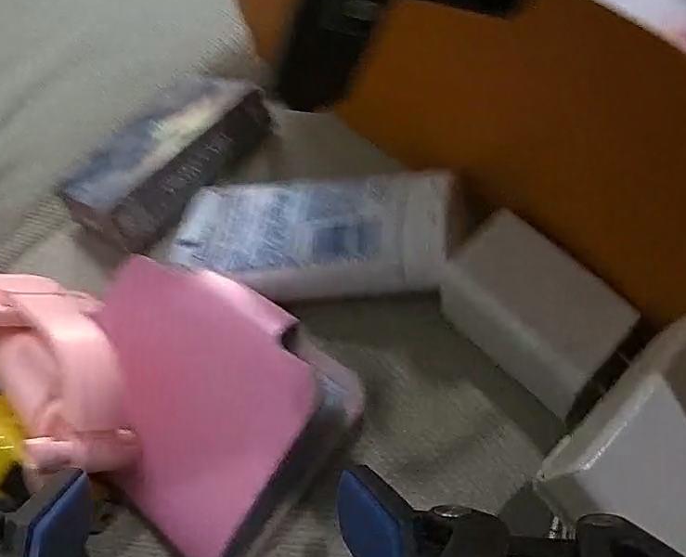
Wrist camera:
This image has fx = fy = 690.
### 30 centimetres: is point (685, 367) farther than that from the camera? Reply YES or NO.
NO

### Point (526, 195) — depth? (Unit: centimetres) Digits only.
18.7

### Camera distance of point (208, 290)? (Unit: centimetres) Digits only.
19.2

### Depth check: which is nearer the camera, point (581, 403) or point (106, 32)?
point (581, 403)

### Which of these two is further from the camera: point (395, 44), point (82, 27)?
point (82, 27)

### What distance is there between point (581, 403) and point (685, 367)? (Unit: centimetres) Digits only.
3.5

